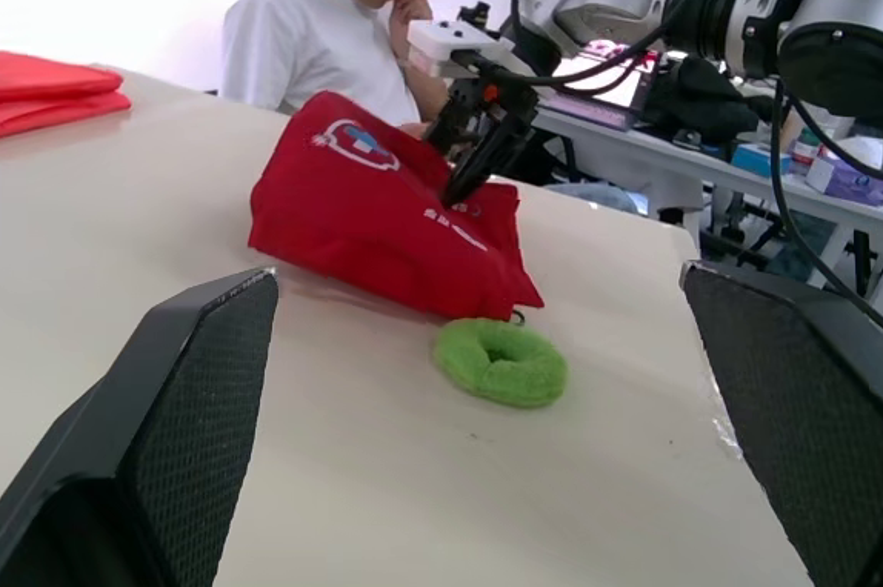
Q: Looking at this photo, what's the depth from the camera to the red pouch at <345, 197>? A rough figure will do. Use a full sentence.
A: The red pouch at <345, 197> is at a depth of 37 centimetres.
